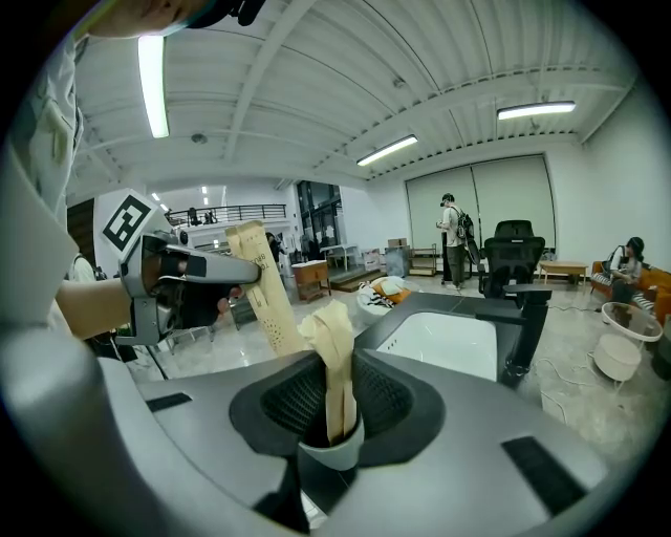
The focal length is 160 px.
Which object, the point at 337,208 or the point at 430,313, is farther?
the point at 337,208

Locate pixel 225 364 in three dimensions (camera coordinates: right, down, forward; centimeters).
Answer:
(-143.2, 117.4, 159.6)

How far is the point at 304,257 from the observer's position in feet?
19.188

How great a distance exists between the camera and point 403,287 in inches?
85.61

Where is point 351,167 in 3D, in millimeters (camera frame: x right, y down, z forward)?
(348, -2805, 3783)

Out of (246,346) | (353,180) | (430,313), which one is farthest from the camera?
(353,180)

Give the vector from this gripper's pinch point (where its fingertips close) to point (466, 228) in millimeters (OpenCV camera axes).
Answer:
(2252, -830, 2200)

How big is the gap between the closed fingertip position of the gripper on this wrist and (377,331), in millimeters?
450

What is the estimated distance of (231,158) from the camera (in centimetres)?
214.8

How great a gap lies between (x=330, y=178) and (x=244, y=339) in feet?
13.639

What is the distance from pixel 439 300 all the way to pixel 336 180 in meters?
4.334

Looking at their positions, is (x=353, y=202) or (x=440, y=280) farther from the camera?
(x=353, y=202)

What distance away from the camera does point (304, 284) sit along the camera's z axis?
11.615 feet

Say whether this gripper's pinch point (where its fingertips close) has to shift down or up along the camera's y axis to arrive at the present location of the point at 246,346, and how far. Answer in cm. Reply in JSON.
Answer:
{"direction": "down", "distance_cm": 102.5}

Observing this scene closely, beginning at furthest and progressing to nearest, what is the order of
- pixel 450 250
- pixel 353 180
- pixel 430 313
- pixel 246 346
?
pixel 353 180 > pixel 450 250 > pixel 246 346 > pixel 430 313

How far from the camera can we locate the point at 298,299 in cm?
368.3

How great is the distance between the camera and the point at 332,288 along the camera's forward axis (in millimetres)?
4059

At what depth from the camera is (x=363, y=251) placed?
535.7cm

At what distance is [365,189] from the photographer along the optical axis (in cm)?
499.6

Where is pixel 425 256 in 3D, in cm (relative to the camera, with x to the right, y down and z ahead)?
(245.2, -44.5, 416.7)

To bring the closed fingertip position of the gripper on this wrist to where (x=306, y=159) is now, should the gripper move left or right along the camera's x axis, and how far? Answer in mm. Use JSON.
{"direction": "left", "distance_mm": 714}

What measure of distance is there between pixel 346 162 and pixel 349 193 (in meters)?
2.145

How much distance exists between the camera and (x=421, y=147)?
2892 mm

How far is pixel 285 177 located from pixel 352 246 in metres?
3.009

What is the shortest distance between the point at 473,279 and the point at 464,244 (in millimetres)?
1111

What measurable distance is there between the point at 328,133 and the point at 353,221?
360.2cm
